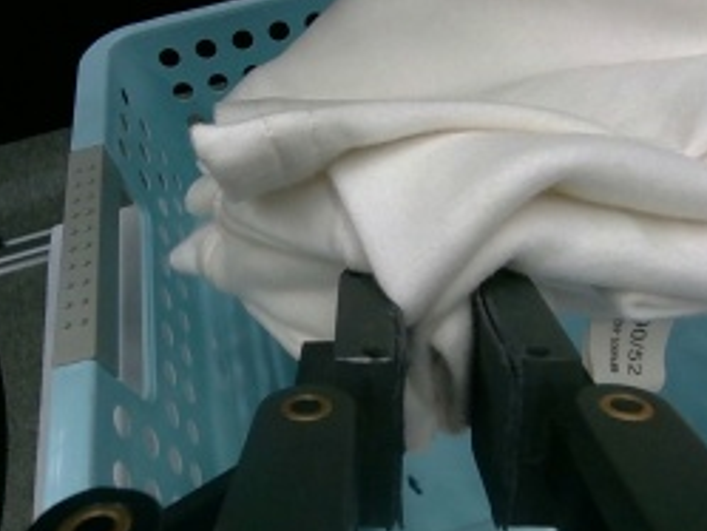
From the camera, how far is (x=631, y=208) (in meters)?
0.101

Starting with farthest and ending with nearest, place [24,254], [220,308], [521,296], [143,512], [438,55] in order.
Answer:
[24,254]
[220,308]
[438,55]
[521,296]
[143,512]

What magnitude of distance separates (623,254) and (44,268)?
125.8cm

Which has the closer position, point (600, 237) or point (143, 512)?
point (143, 512)

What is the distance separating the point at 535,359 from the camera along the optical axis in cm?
7.4

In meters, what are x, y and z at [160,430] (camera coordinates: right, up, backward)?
(-0.056, -0.048, -0.179)

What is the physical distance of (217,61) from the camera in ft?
0.818

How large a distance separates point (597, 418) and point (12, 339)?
1216 mm

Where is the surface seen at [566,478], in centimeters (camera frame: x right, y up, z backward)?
(2.4, -2.4, -6.8)

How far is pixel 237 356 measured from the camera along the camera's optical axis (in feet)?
0.789

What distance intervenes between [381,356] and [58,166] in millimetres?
1436

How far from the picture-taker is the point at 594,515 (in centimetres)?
5.9

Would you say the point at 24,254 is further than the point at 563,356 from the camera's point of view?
Yes

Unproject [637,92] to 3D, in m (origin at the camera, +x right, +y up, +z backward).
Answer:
(0.051, 0.031, -0.109)

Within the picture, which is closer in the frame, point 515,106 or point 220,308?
point 515,106

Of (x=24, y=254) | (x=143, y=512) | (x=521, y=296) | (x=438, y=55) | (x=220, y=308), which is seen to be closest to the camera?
(x=143, y=512)

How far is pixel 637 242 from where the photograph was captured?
3.80 inches

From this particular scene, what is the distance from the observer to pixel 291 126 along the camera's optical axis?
0.097m

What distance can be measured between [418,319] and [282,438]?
3.5 cm

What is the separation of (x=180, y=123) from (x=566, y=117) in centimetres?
19.9

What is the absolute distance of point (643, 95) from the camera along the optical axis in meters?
0.108

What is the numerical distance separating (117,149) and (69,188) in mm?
27

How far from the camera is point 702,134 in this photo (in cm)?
9.9
